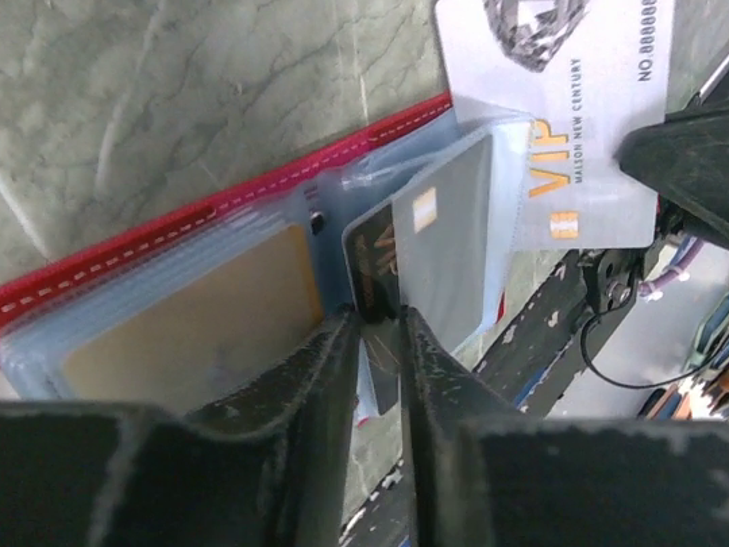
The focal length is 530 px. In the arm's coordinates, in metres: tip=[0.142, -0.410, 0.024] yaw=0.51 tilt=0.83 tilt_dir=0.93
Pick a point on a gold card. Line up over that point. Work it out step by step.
Gold card: at (185, 316)
Where the gripper would land: (397, 314)
Error right in the picture ≈ -0.054 m
Error up in the picture ≈ 0.027 m
Picture right, in the arm's axes = (cos(yaw), sin(yaw)) = (cos(0.51), sin(0.51)) = (0.873, 0.488)
Picture up, in the arm's axes = (-sin(yaw), cos(yaw)) = (-0.488, 0.873)
Move = error right · picture right + error up · picture up = -0.054 · (0.873, 0.488) + 0.027 · (-0.488, 0.873) = (-0.060, -0.003) m
New position = tip + move = (0.142, -0.410) + (-0.060, -0.003) = (0.082, -0.413) m
Distance to move = √((-0.060)² + (-0.003)²) = 0.060 m
Lined up before moving (within 0.02 m)? 0.060 ≥ 0.02, so no
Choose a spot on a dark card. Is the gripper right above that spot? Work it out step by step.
Dark card: at (371, 255)
Where the gripper would land: (397, 314)
Error right in the picture ≈ -0.009 m
Error up in the picture ≈ 0.025 m
Picture right, in the arm's axes = (cos(yaw), sin(yaw)) = (cos(0.51), sin(0.51)) = (0.873, 0.488)
Picture up, in the arm's axes = (-sin(yaw), cos(yaw)) = (-0.488, 0.873)
Move = error right · picture right + error up · picture up = -0.009 · (0.873, 0.488) + 0.025 · (-0.488, 0.873) = (-0.020, 0.017) m
New position = tip + move = (0.142, -0.410) + (-0.020, 0.017) = (0.122, -0.393) m
Distance to move = √((-0.020)² + 0.017²) = 0.026 m
Lined up (within 0.02 m)? 0.026 ≥ 0.02, so no
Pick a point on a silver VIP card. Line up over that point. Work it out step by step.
Silver VIP card: at (562, 74)
Where the gripper would land: (397, 314)
Error right in the picture ≈ 0.046 m
Error up in the picture ≈ 0.060 m
Picture right, in the arm's axes = (cos(yaw), sin(yaw)) = (cos(0.51), sin(0.51)) = (0.873, 0.488)
Picture up, in the arm's axes = (-sin(yaw), cos(yaw)) = (-0.488, 0.873)
Move = error right · picture right + error up · picture up = 0.046 · (0.873, 0.488) + 0.060 · (-0.488, 0.873) = (0.011, 0.075) m
New position = tip + move = (0.142, -0.410) + (0.011, 0.075) = (0.153, -0.335) m
Distance to move = √(0.011² + 0.075²) = 0.076 m
Lined up before moving (within 0.02 m)? 0.076 ≥ 0.02, so no
